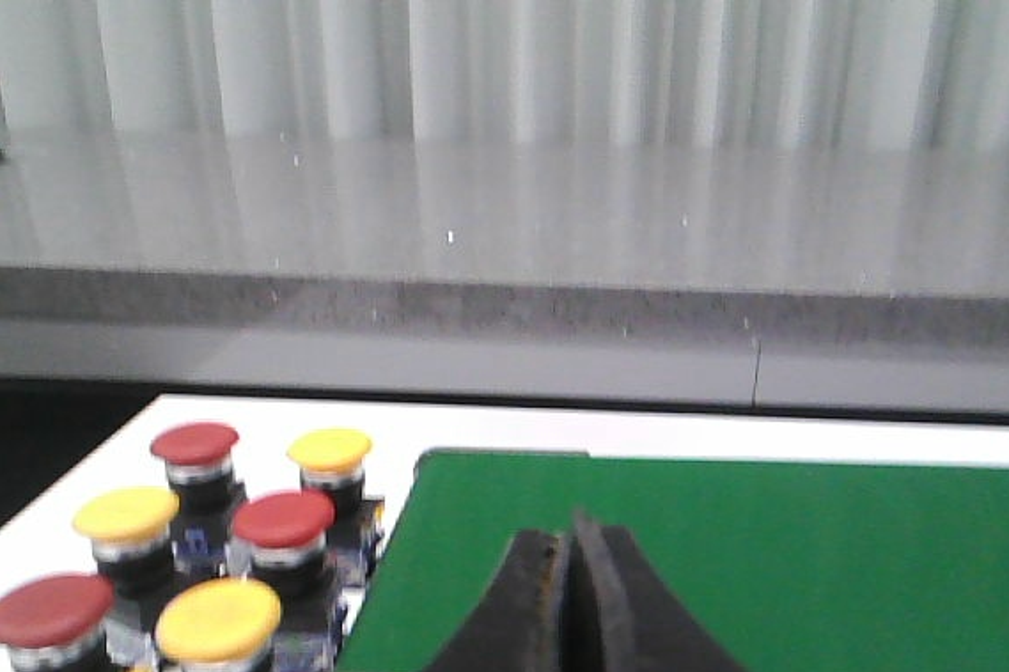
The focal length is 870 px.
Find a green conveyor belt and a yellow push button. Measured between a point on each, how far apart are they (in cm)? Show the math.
Green conveyor belt: pixel (937, 584), depth ≈ 31.5 cm
Yellow push button: pixel (219, 621), depth ≈ 29.0 cm
Difference across the image ≈ 24.9 cm
Depth difference = 31.5 − 29.0 = 2.5 cm
Distance = √(difference across the image² + depth difference²) = √(24.9² + 2.5²) = 25.0 cm
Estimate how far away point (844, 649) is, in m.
0.282
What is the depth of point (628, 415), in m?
0.595
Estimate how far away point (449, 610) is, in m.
0.301
